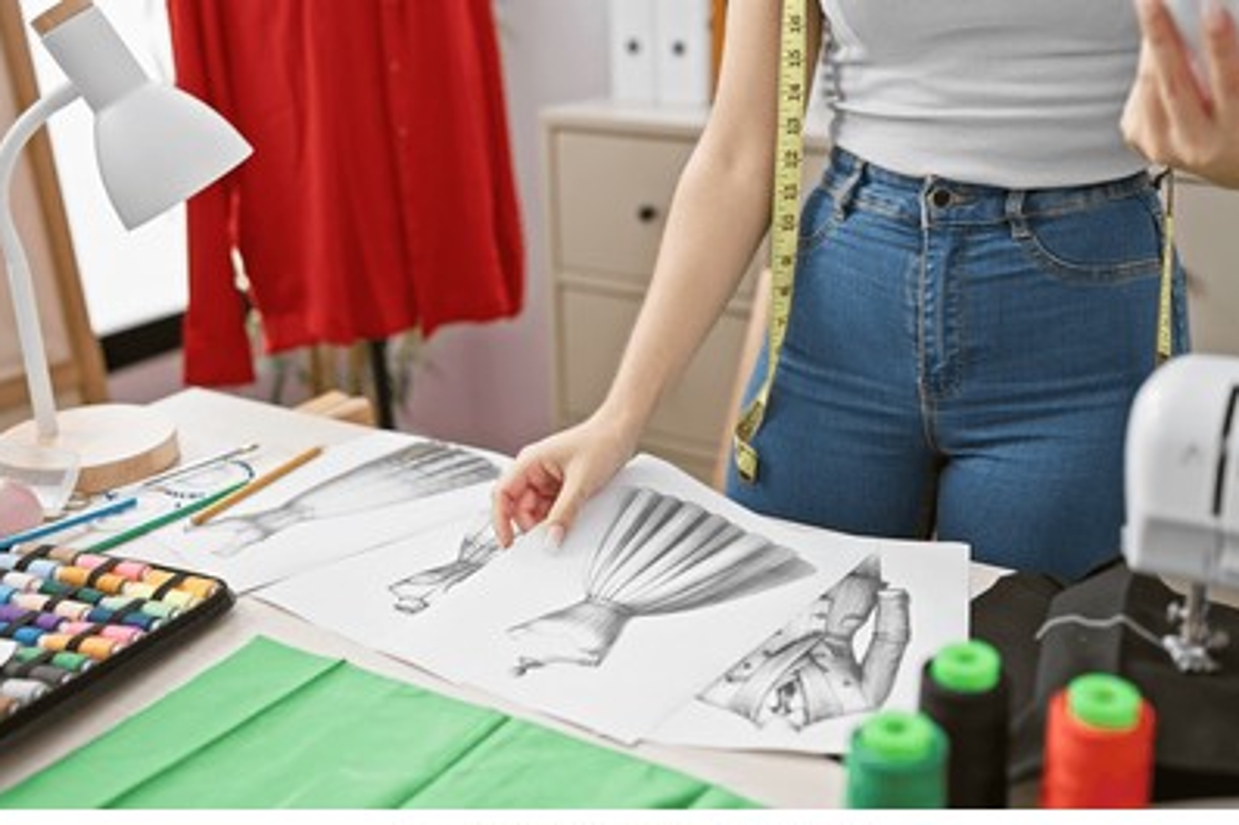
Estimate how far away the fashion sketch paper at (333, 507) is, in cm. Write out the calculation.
Edges: (188, 564), (491, 454)
Real span across the view ≈ 28.6 cm
Apparent span = √((491 - 188)² + (564 - 454)²) = 322 px
Focal length ≈ 1320 px
Depth = focal length · real span / apparent span = 1320 · 28.6 / 322 = 117.2 cm
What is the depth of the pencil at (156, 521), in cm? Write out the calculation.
Edges: (89, 552), (245, 484)
Real span across the view ≈ 14.9 cm
Apparent span = √((245 - 89)² + (552 - 484)²) = 170 px
Depth = focal length · real span / apparent span = 1320 · 14.9 / 170 = 115.7 cm
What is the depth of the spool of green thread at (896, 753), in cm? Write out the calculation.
Edges: (844, 757), (948, 757)
Real span across the view ≈ 5.1 cm
Apparent span = 948 - 844 = 104 px
Depth = focal length · real span / apparent span = 1320 · 5.1 / 104 = 64.7 cm
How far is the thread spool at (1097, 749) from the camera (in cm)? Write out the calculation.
Edges: (1097, 673), (1097, 809)
Real span across the view ≈ 6.9 cm
Apparent span = 809 - 673 = 136 px
Depth = focal length · real span / apparent span = 1320 · 6.9 / 136 = 67.0 cm
